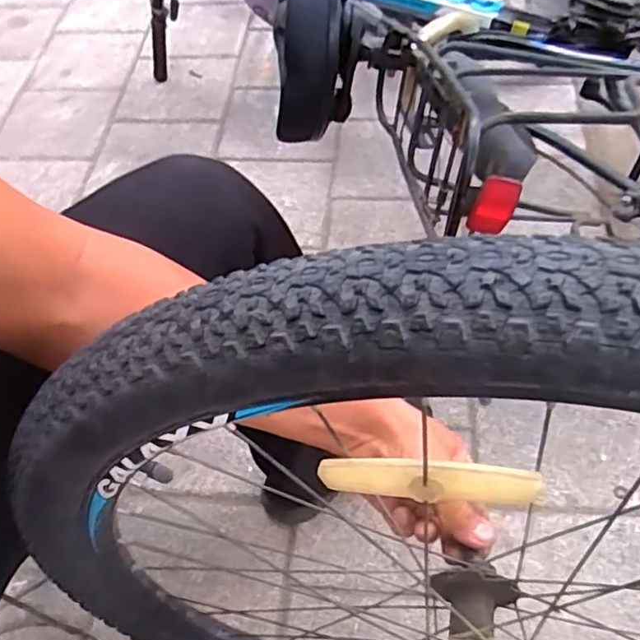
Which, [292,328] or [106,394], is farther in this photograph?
[106,394]

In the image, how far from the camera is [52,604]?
2.477 feet

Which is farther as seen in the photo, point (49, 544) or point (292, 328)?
point (49, 544)

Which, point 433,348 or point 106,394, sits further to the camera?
point 106,394

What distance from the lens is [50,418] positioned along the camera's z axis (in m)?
0.29

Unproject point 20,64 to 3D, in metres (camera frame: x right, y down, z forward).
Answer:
(-0.702, -0.578, 1.585)

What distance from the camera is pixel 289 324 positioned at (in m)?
0.22

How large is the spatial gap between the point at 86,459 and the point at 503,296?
21.9 centimetres

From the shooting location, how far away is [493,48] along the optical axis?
0.99 m

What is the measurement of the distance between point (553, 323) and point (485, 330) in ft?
0.07

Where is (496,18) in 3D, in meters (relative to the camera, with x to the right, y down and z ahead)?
(0.292, -0.483, 1.124)

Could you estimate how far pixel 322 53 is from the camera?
0.82 m

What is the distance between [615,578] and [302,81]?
2.439ft

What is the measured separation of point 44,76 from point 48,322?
1357mm

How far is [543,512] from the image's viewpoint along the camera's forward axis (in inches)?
31.51

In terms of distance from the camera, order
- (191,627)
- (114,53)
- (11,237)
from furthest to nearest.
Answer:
(114,53) > (191,627) > (11,237)

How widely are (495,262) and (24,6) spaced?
1.91 m

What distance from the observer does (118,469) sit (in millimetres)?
339

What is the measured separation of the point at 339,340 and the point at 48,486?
8.54 inches

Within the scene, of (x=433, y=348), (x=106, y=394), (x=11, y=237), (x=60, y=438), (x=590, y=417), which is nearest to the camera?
(x=433, y=348)

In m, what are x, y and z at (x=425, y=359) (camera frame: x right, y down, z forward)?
(0.036, 0.015, 0.213)

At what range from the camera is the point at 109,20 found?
1.67 meters

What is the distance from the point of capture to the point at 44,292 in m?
0.36
